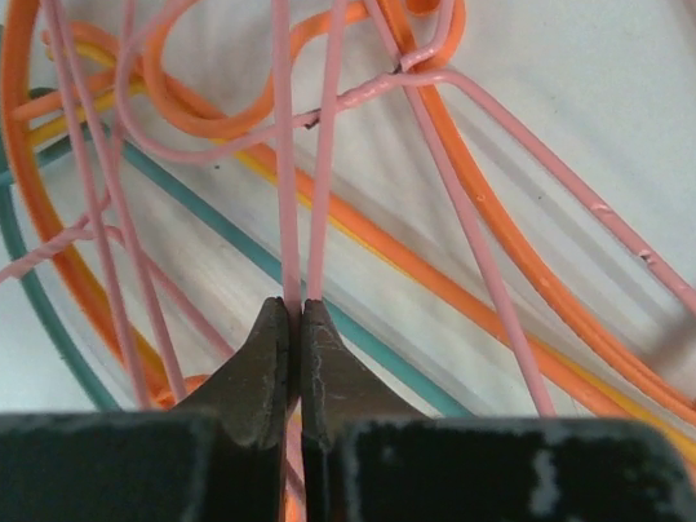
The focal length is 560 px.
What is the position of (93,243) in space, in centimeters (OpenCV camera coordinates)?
(-10.5, -0.7, 21.9)

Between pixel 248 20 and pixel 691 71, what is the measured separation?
0.502 ft

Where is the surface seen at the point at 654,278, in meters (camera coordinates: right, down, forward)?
(0.095, 0.005, 0.180)

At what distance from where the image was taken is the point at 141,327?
0.223 meters

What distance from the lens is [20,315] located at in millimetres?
254

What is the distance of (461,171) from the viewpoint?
18.5 cm

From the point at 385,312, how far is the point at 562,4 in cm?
11.8

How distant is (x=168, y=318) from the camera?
229 mm

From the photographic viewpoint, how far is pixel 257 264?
211 millimetres

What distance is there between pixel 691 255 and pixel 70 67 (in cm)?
23.6

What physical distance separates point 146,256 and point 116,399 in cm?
6.6

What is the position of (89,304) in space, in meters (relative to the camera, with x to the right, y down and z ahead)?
(-0.098, 0.016, 0.203)

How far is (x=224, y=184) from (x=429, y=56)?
9.3cm

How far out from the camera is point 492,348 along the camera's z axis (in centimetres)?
19.4

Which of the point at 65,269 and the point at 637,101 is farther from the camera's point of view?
the point at 65,269

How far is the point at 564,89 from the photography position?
0.606ft

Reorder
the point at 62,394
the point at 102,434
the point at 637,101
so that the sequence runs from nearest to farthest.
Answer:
the point at 102,434
the point at 637,101
the point at 62,394

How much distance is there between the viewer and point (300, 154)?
8.07 inches

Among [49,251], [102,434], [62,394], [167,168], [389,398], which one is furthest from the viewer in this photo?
[62,394]

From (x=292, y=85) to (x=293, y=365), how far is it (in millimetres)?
132

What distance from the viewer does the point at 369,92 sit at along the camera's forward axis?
0.186 meters

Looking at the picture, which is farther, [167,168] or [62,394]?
[62,394]

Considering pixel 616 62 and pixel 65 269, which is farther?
pixel 65 269
